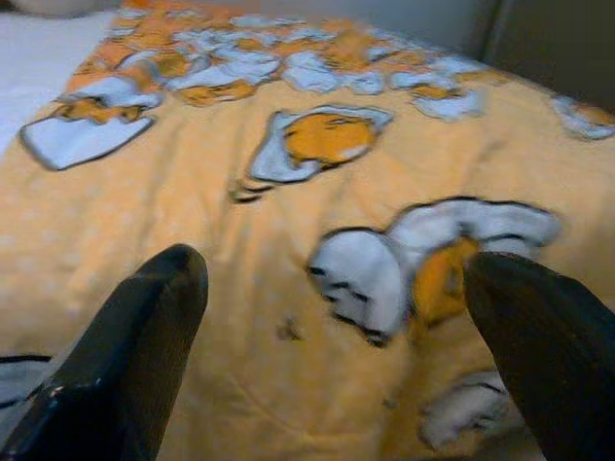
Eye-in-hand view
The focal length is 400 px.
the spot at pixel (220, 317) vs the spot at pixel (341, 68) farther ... The spot at pixel (341, 68).
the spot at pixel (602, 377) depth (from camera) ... 61 millimetres.
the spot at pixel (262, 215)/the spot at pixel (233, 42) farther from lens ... The spot at pixel (233, 42).
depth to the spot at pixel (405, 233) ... 377 millimetres.
